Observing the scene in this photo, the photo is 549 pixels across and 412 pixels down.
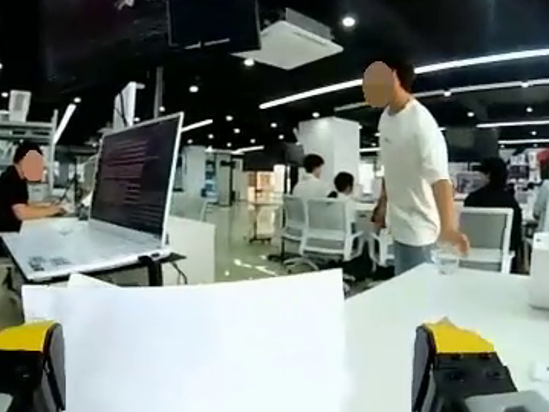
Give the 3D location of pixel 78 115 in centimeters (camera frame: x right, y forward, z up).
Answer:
(-322.0, 447.9, 147.3)

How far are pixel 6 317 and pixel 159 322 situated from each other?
8.094 feet

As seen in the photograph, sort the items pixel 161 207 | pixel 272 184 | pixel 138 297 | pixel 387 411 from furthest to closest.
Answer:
pixel 272 184
pixel 161 207
pixel 387 411
pixel 138 297

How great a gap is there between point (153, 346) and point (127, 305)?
3.0cm

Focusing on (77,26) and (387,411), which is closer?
(387,411)

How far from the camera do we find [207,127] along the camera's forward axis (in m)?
5.15

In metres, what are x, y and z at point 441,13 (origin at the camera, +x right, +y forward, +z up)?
(1.868, 2.675, 1.997)

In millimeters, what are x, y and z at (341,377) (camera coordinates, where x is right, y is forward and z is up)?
(53, 213, -127)

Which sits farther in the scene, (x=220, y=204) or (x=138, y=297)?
(x=220, y=204)

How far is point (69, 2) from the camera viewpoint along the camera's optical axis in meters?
0.55

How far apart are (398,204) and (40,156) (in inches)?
89.56

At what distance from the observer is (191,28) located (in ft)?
1.73

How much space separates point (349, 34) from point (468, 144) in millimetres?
1868

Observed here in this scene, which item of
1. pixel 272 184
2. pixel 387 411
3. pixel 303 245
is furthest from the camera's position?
pixel 272 184

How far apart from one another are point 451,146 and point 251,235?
3427mm

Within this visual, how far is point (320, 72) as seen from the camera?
4.49 meters

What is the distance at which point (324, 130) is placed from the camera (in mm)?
5992

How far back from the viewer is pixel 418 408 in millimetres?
79

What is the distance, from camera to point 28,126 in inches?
131.95

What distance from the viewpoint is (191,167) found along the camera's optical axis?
504.7 cm

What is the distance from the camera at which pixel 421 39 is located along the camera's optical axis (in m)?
3.29

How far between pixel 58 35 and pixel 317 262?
3316 mm

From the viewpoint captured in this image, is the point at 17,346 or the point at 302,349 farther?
the point at 302,349
